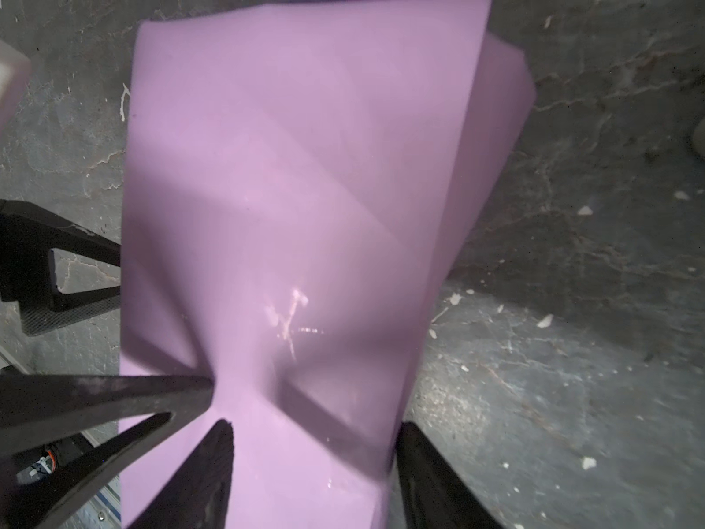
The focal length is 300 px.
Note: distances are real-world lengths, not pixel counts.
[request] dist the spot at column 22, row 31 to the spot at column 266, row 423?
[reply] Around 15.7 in
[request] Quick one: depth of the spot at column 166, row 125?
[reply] Around 3.7 in
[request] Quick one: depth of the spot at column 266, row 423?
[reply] Around 4.1 in
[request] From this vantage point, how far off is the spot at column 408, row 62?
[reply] Around 2.6 in
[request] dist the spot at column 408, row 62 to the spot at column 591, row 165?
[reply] Around 4.1 in
